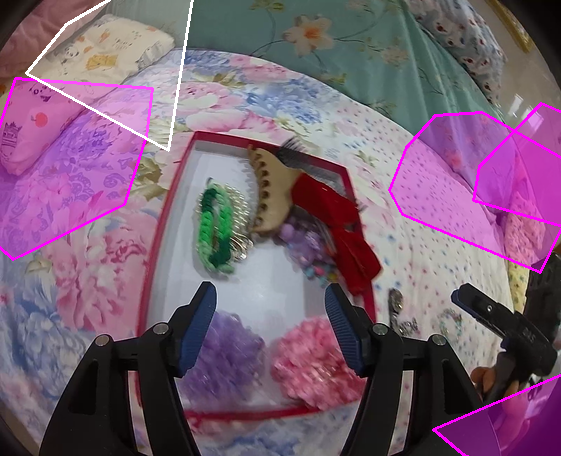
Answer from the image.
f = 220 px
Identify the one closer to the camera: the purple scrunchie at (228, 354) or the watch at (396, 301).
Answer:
purple scrunchie
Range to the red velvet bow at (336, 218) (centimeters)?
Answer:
20.8
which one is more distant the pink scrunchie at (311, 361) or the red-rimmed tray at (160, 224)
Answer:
red-rimmed tray
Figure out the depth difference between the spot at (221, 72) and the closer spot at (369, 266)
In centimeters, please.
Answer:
14.6
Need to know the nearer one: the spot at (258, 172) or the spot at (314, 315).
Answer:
spot at (314, 315)
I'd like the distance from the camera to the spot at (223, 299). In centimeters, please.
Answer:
18.1
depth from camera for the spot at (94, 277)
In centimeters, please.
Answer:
14.5
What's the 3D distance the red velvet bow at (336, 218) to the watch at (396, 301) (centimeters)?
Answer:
15.5
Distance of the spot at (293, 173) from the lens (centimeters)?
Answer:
23.8
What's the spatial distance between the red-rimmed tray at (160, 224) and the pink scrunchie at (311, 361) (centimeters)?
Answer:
16.9
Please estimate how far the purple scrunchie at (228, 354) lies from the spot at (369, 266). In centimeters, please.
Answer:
15.4
